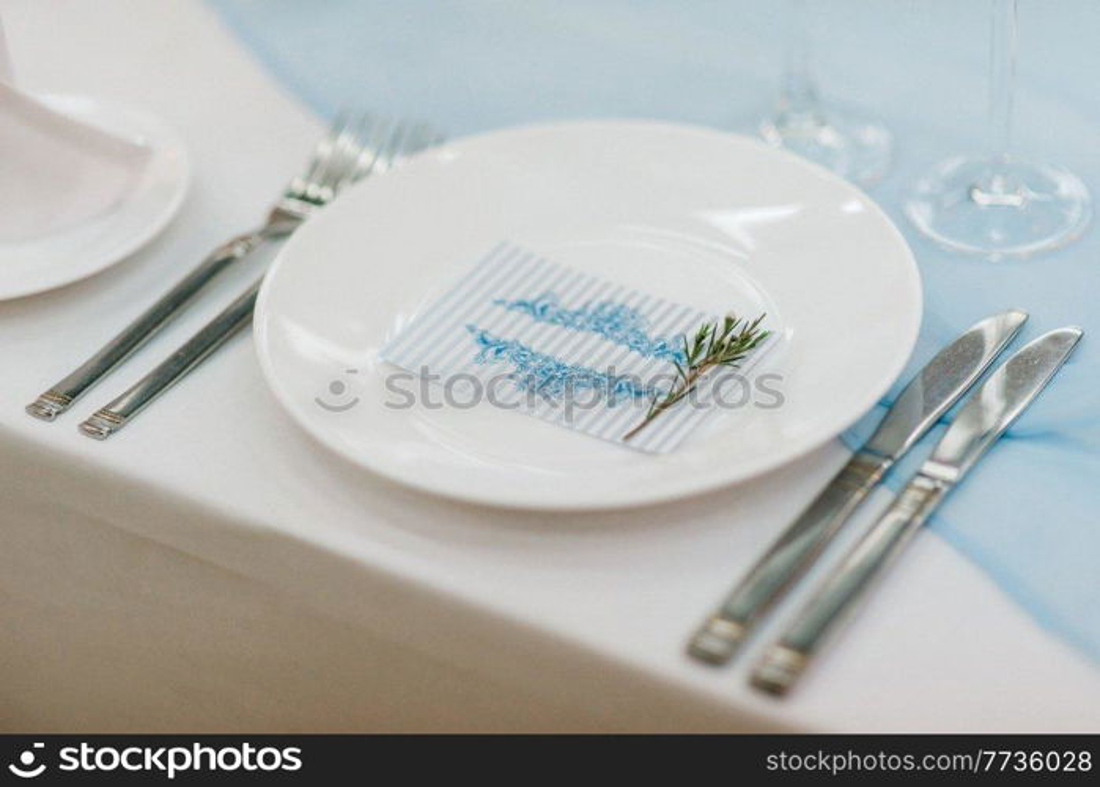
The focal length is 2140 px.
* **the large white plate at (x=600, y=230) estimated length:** 27.0 cm
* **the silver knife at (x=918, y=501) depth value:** 76.6 cm
